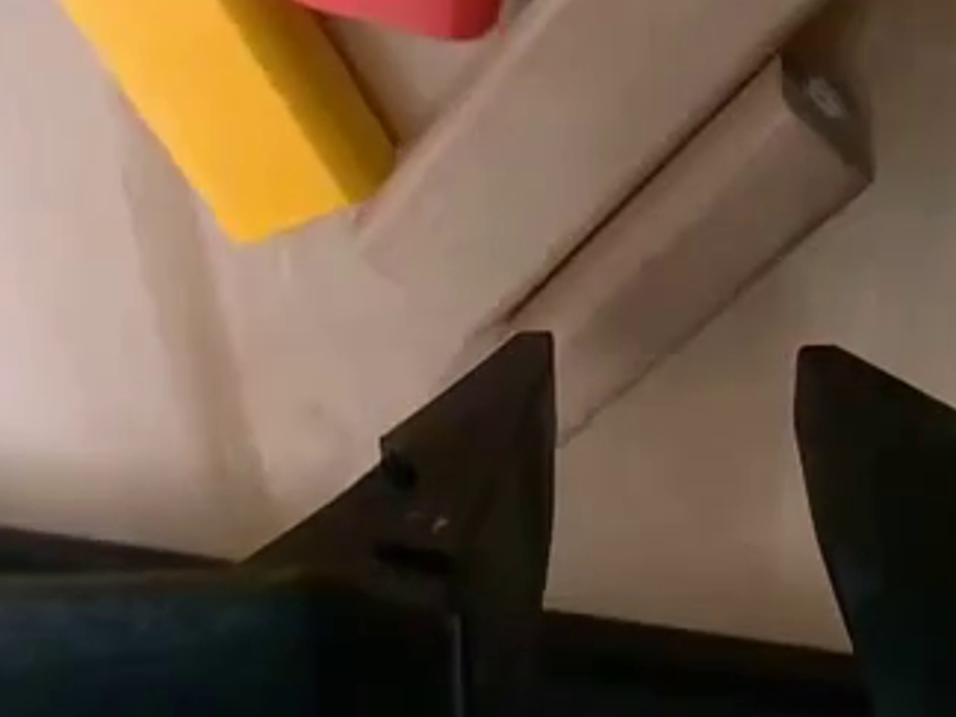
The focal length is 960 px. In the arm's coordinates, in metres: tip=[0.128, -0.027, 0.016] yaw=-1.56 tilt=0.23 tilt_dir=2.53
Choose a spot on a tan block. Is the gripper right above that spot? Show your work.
Tan block: at (688, 237)
Spot straight below the gripper: (698, 305)
Offset right in the picture ≈ -0.002 m
Offset up in the picture ≈ 0.010 m
Picture right, in the arm's axes = (cos(yaw), sin(yaw)) = (cos(-1.56), sin(-1.56)) = (0.011, -1.000)
Picture up, in the arm's axes = (-sin(yaw), cos(yaw)) = (1.000, 0.011)
Move = offset right × picture right + offset up × picture up = -0.002 × (0.011, -1.000) + 0.010 × (1.000, 0.011) = (0.010, 0.002) m
Target = tip + move = (0.128, -0.027) + (0.010, 0.002) = (0.138, -0.025) m
Length of the move = √(0.010² + 0.002²) = 0.010 m
Lined up (within 0.02 m)? 0.010 < 0.02, so yes
